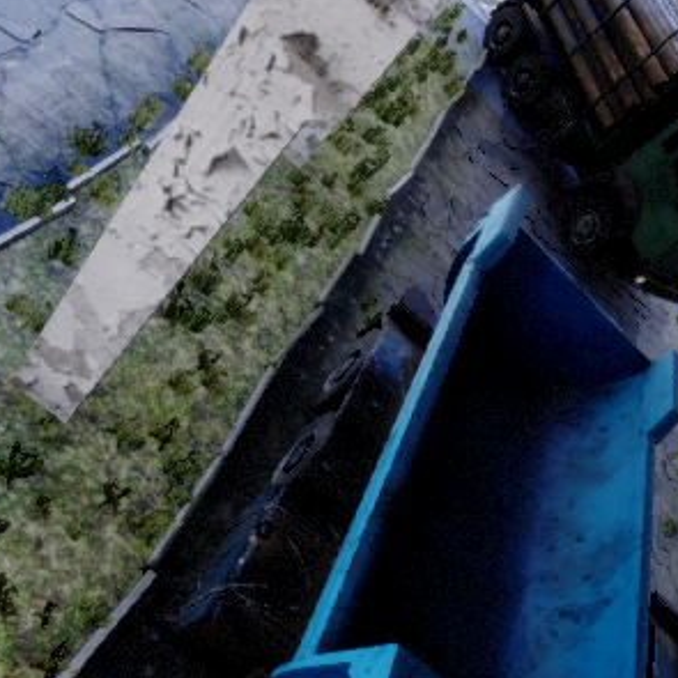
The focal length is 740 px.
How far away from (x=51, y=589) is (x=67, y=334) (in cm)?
215

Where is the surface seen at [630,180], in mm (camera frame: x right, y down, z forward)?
(5943, -3120, 15080)

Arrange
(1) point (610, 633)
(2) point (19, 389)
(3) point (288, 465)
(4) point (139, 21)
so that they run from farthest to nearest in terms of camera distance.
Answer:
(4) point (139, 21)
(3) point (288, 465)
(2) point (19, 389)
(1) point (610, 633)

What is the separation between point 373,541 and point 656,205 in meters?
12.3

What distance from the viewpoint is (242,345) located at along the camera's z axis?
892cm

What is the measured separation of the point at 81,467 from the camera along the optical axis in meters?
6.87

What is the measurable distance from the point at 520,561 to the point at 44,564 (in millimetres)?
4345

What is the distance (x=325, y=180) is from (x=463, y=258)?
3.99 meters

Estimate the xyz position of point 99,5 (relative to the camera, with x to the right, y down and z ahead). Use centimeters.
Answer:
(-318, -439, 1068)

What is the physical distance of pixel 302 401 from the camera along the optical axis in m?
9.02

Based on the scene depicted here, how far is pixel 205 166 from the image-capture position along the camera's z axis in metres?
4.88

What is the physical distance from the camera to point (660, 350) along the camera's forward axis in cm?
1680

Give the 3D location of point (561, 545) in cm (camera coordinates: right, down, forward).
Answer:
(222, 208, 701)

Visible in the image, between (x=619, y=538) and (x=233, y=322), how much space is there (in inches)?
197

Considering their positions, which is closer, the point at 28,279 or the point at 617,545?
the point at 617,545

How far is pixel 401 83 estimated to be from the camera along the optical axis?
49.4 ft

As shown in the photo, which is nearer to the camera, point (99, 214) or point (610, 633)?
point (610, 633)

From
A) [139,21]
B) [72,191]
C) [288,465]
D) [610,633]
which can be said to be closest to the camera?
[610,633]

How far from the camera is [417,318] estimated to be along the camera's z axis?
883cm

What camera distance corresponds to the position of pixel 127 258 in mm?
5560

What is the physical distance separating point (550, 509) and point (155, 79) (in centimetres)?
768

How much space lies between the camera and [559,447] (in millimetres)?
8197

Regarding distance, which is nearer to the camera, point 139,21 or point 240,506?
point 240,506
